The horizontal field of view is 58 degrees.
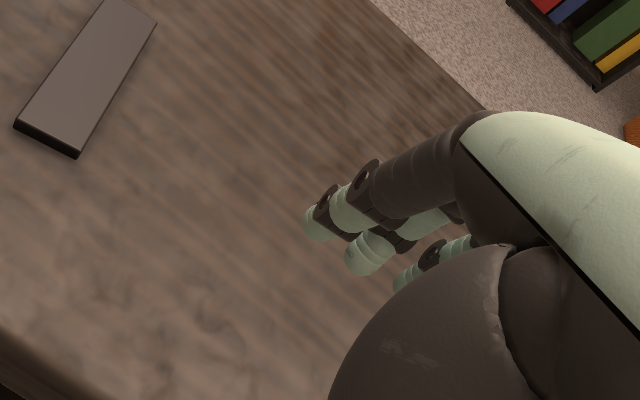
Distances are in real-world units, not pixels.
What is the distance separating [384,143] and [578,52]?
8.601 ft

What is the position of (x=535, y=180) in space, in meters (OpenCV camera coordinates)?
(0.032, -0.003, 0.086)

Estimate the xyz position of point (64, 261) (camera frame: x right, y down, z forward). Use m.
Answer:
(-0.178, 0.043, 0.399)

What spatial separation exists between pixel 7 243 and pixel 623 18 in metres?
2.98

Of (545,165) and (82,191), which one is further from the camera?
(82,191)

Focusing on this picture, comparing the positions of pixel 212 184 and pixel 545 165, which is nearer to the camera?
pixel 545 165

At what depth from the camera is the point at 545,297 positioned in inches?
2.83

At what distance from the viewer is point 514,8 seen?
9.227 feet

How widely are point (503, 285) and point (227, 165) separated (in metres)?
0.47

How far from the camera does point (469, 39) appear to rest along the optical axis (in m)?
2.30

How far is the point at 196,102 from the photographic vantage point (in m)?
0.55

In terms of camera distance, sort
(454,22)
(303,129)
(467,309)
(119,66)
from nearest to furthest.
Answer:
1. (467,309)
2. (119,66)
3. (303,129)
4. (454,22)

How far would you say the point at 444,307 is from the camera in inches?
3.05

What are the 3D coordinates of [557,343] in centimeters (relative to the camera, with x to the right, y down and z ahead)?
(2.8, 1.7, 6.8)

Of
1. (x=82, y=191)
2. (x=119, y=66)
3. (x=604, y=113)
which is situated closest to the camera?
(x=82, y=191)

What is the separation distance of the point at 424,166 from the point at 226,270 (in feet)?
1.18

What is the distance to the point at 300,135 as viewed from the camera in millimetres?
612

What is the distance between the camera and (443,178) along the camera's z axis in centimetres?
13.4

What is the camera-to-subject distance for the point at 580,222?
0.07m

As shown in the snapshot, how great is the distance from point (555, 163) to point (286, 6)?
0.68 metres

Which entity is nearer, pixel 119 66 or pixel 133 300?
pixel 133 300

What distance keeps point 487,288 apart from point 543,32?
3047mm

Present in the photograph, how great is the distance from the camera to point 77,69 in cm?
46.6
